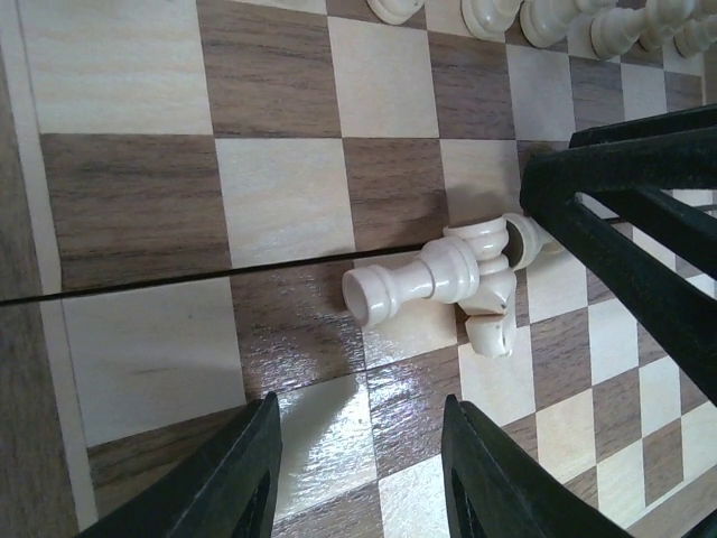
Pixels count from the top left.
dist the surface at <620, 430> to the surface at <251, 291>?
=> Estimated: 15.5 centimetres.
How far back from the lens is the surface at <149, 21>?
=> That's 8.7 centimetres.
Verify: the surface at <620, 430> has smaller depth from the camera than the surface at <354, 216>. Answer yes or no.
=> no
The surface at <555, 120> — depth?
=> The camera is 14.6 centimetres from the surface at <555, 120>.
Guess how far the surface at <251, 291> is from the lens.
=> Maybe 9.7 centimetres.
